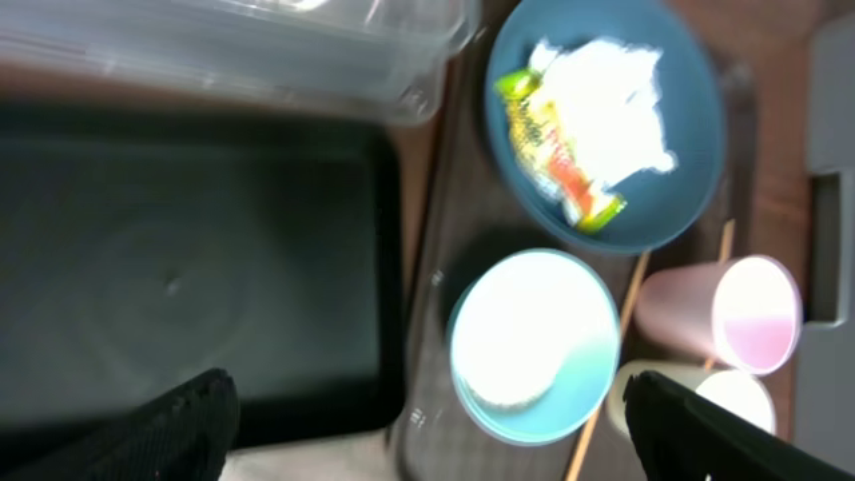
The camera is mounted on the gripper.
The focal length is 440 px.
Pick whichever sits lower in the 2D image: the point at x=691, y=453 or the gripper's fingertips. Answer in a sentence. The point at x=691, y=453 is lower in the 2D image.
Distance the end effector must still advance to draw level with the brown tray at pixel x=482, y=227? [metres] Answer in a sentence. The axial distance from the jaws to the brown tray at pixel x=482, y=227 is 0.22 metres.
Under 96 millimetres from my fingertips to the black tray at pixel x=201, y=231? No
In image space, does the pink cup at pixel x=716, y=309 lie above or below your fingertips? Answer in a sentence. The pink cup at pixel x=716, y=309 appears above the fingertips in the shot.
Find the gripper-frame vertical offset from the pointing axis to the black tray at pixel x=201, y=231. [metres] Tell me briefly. Move the gripper 0.04 metres down.
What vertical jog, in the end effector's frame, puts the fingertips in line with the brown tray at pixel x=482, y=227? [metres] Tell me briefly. Move the gripper 0.06 metres down.
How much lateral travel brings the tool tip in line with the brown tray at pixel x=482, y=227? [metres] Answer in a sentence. The left-right offset of the brown tray at pixel x=482, y=227 with respect to the end effector is 0.04 metres to the right.
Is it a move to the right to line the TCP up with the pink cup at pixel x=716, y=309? Yes
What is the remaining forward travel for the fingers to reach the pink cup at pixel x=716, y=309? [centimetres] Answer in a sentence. For the fingertips to be even with the pink cup at pixel x=716, y=309, the arm must advance 16 centimetres.
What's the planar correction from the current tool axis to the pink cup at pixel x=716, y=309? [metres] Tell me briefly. Shift 0.18 metres to the right and 0.09 metres down.
